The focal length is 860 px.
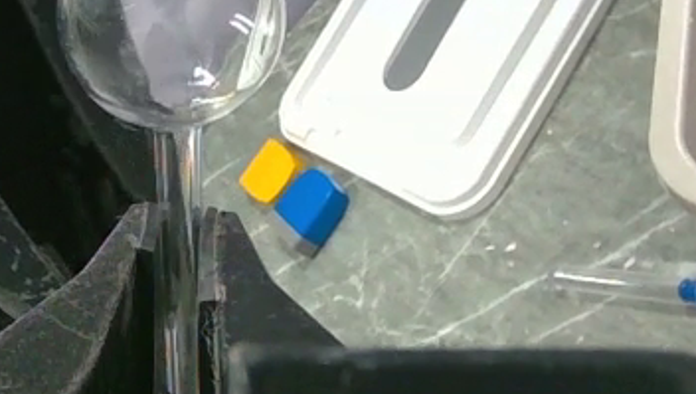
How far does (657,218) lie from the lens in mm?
457

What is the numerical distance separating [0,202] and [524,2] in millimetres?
448

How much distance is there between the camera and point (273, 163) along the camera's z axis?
0.633m

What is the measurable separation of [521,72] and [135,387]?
1.542ft

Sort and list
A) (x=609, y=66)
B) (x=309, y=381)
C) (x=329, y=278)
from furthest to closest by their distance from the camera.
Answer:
(x=329, y=278)
(x=609, y=66)
(x=309, y=381)

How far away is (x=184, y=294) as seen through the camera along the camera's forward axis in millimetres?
134

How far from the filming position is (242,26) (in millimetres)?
122

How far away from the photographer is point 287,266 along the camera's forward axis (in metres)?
0.608

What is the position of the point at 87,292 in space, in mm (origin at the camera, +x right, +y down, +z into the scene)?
(-31, 11, 100)

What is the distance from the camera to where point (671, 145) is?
0.982 feet

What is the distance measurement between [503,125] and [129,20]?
1.371ft

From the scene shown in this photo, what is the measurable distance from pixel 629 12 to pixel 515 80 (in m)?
0.074

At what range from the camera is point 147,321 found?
111 mm

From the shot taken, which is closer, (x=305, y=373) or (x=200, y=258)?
(x=305, y=373)

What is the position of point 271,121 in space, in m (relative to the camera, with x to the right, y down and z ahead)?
(-0.063, -0.061, 0.689)

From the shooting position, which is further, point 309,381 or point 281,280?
point 281,280

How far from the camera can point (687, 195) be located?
0.290 m

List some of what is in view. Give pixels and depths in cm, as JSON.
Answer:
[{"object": "round bulb", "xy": [171, 2], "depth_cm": 11.9}]
